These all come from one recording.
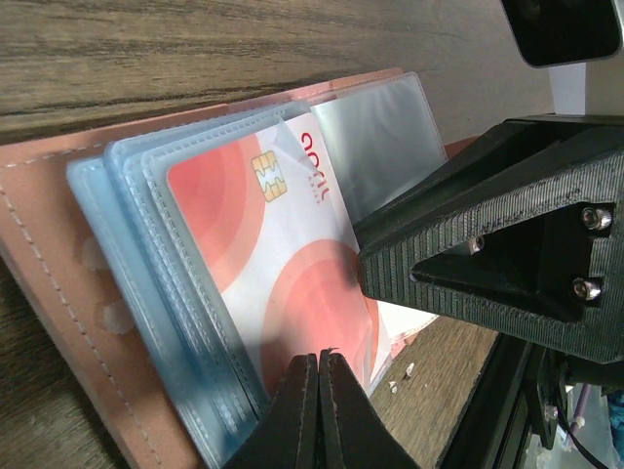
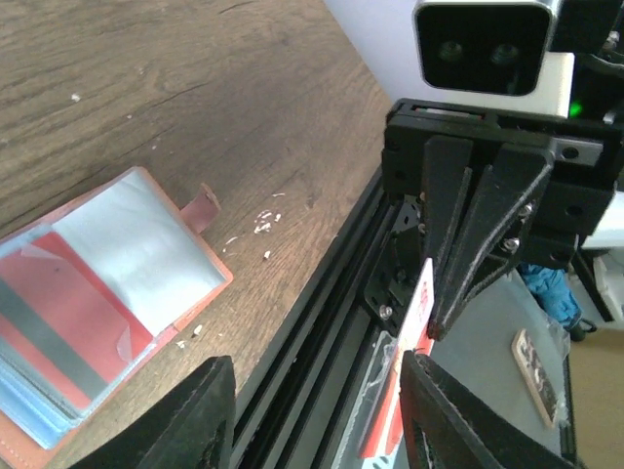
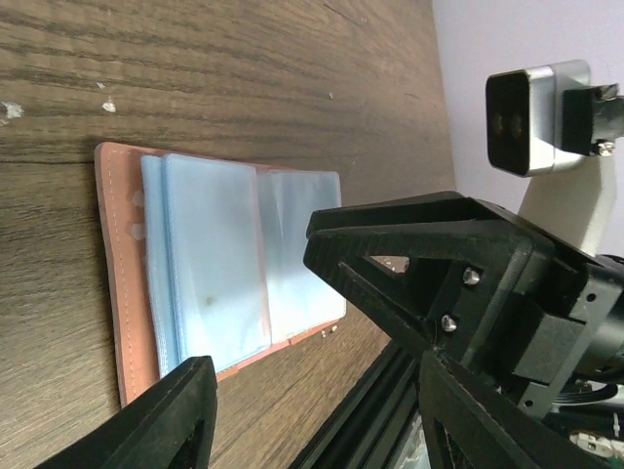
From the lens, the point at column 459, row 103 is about seventy centimetres away.
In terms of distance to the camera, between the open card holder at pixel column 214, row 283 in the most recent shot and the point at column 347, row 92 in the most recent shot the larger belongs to the point at column 347, row 92 in the most recent shot.
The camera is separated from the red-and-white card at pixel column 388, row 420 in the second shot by ten centimetres.
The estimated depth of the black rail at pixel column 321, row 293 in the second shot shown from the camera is thirty-seven centimetres.
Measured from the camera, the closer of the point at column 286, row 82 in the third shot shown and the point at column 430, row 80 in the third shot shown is the point at column 286, row 82 in the third shot shown.
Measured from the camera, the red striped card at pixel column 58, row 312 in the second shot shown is twenty centimetres away.
